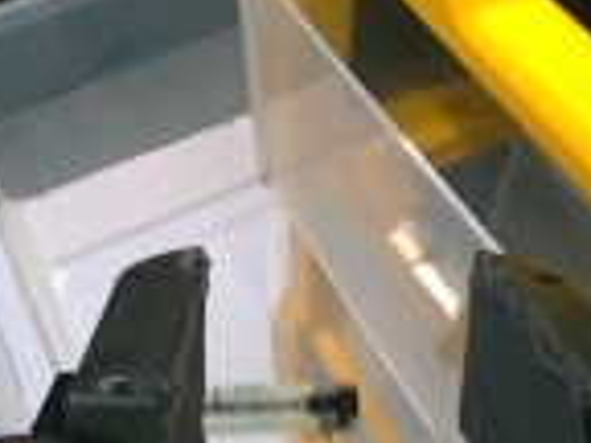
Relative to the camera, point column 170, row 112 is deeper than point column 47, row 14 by 3.5 cm.
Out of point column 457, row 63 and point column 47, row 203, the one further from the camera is point column 457, row 63.
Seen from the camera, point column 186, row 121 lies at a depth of 22.0 cm.
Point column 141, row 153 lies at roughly 22.0 cm from the camera.
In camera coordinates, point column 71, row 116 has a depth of 20.1 cm.
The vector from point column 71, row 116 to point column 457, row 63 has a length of 11.0 cm.
